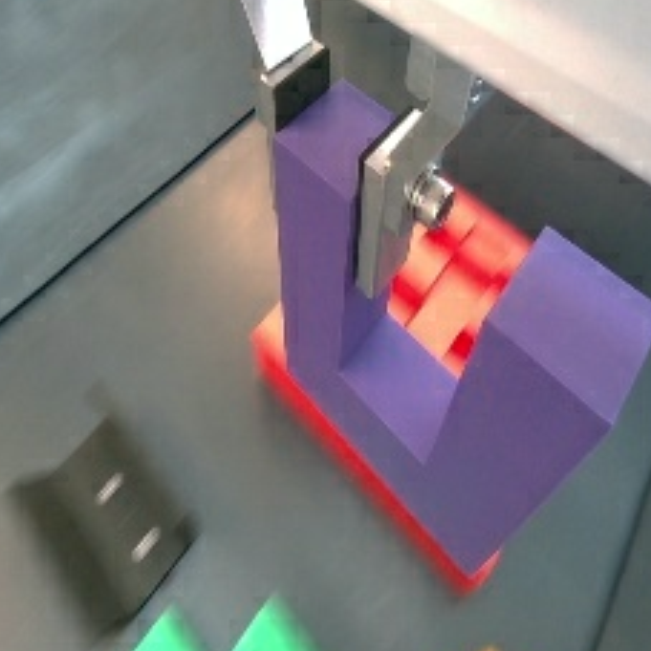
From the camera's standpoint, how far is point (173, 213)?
51.4 centimetres

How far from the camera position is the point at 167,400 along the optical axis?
41.7 cm

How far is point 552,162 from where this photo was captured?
46.7 cm

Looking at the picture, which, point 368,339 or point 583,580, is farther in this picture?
point 583,580

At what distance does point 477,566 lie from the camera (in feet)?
0.53

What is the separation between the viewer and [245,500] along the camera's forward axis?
0.38 meters

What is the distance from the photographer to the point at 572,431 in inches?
3.82

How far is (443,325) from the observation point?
410 mm

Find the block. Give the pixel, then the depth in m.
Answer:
[428,314], 0.414 m

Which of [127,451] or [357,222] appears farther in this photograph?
[127,451]

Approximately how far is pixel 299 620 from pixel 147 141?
1.372 feet

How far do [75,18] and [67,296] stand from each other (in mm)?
227

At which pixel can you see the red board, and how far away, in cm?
[448, 276], 43.2 cm

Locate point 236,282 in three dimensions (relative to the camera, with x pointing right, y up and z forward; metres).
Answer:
(-0.095, 0.035, 0.477)

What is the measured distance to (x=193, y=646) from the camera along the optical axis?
13.21 inches

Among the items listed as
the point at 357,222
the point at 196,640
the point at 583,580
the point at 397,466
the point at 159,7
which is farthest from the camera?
the point at 159,7

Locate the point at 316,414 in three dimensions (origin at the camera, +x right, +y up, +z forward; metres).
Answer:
(-0.008, -0.058, 0.388)

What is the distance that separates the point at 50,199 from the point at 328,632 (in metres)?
0.42

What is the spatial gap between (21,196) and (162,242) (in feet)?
0.46
